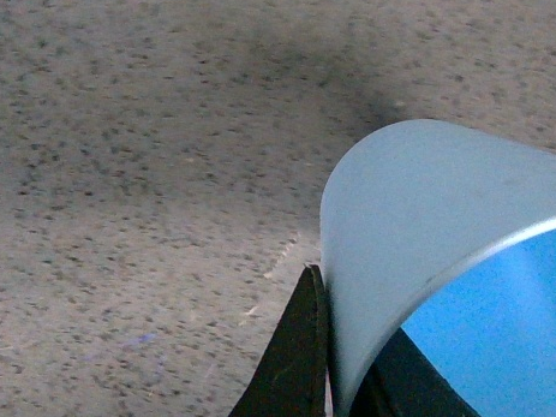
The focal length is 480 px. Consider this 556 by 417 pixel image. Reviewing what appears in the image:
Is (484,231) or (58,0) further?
(58,0)

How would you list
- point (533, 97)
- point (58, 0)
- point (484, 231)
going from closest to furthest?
point (484, 231) < point (58, 0) < point (533, 97)

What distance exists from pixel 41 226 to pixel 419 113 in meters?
0.14

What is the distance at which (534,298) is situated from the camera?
13.2 centimetres

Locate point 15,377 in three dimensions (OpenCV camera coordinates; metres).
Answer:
(-0.090, 0.058, 0.166)

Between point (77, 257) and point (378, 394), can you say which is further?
point (77, 257)

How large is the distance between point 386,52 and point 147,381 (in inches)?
5.83

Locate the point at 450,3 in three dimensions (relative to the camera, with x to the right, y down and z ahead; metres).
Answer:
(0.066, -0.079, 0.179)

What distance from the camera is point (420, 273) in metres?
0.07

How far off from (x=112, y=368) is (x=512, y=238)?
0.493 feet

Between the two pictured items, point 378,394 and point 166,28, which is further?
point 166,28

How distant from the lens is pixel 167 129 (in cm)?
16.9

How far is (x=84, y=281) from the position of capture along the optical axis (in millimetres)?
168

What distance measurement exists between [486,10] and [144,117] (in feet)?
0.45

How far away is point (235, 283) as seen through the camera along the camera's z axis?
17.5 centimetres

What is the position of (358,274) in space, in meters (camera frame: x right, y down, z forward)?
(0.014, 0.011, 0.082)

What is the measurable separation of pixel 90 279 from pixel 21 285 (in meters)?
0.02

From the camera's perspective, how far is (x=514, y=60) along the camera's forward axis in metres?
0.18

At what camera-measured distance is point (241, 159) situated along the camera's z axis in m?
0.17

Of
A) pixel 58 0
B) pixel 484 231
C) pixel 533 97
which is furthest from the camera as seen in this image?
pixel 533 97

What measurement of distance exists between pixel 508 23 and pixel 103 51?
15.3 cm

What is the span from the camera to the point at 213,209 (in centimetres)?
17.2

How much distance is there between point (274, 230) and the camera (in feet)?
0.58
